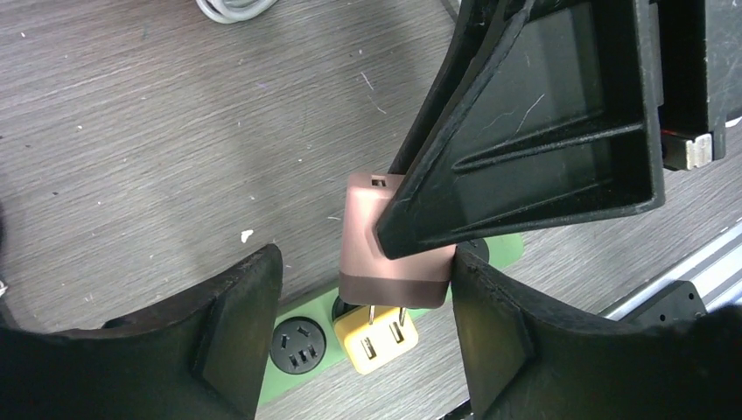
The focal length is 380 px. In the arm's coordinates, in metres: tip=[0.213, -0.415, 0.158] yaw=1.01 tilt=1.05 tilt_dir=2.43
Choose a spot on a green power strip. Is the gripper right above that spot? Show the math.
Green power strip: at (312, 308)
Where the gripper would land: (364, 257)
Offset right in the picture ~ -0.007 m
Offset up in the picture ~ -0.029 m
Picture right, in the arm's axes = (cos(yaw), sin(yaw)) = (cos(1.01), sin(1.01)) = (0.532, 0.847)
Picture up, in the arm's axes = (-sin(yaw), cos(yaw)) = (-0.847, 0.532)
Move = offset right * picture right + offset up * picture up = -0.007 * (0.532, 0.847) + (-0.029) * (-0.847, 0.532) = (0.021, -0.021) m
Goal = tip + move = (0.213, -0.415) + (0.021, -0.021) = (0.234, -0.436) m
Distance to move = sqrt(0.021**2 + (-0.021)**2) = 0.030 m
Lined up (within 0.02 m)? 0.030 >= 0.02, so no
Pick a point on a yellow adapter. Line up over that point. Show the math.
Yellow adapter: at (374, 341)
Where the gripper would land: (364, 257)
Offset right in the picture ~ 0.022 m
Offset up in the picture ~ -0.044 m
Picture right, in the arm's axes = (cos(yaw), sin(yaw)) = (cos(1.01), sin(1.01)) = (0.532, 0.847)
Picture up, in the arm's axes = (-sin(yaw), cos(yaw)) = (-0.847, 0.532)
Move = offset right * picture right + offset up * picture up = 0.022 * (0.532, 0.847) + (-0.044) * (-0.847, 0.532) = (0.049, -0.005) m
Goal = tip + move = (0.213, -0.415) + (0.049, -0.005) = (0.262, -0.420) m
Distance to move = sqrt(0.049**2 + (-0.005)**2) = 0.049 m
Lined up before moving (within 0.02 m)? 0.049 >= 0.02, so no
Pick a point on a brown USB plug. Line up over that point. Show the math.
Brown USB plug: at (402, 283)
Where the gripper would land: (364, 257)
Offset right in the picture ~ 0.010 m
Offset up in the picture ~ -0.010 m
Picture right, in the arm's axes = (cos(yaw), sin(yaw)) = (cos(1.01), sin(1.01)) = (0.532, 0.847)
Picture up, in the arm's axes = (-sin(yaw), cos(yaw)) = (-0.847, 0.532)
Move = offset right * picture right + offset up * picture up = 0.010 * (0.532, 0.847) + (-0.010) * (-0.847, 0.532) = (0.014, 0.003) m
Goal = tip + move = (0.213, -0.415) + (0.014, 0.003) = (0.227, -0.412) m
Distance to move = sqrt(0.014**2 + 0.003**2) = 0.014 m
Lined up before moving (within 0.02 m)? 0.014 < 0.02, so yes
